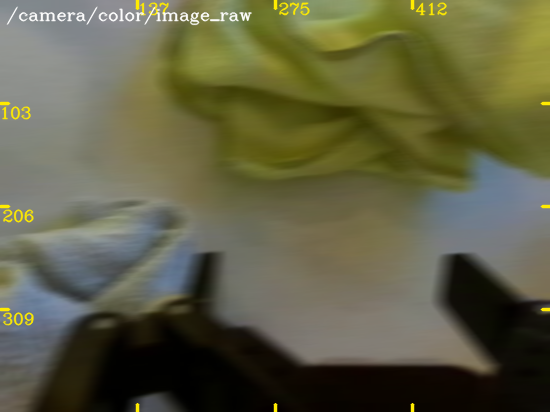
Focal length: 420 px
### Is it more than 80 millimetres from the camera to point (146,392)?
Yes

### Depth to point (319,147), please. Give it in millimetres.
Around 214 millimetres

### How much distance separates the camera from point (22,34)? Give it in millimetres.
Around 202 millimetres

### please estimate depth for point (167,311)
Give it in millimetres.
Around 111 millimetres

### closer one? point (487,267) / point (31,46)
Point (31,46)

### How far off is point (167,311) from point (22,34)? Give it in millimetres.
Around 174 millimetres

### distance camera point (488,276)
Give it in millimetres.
Around 139 millimetres

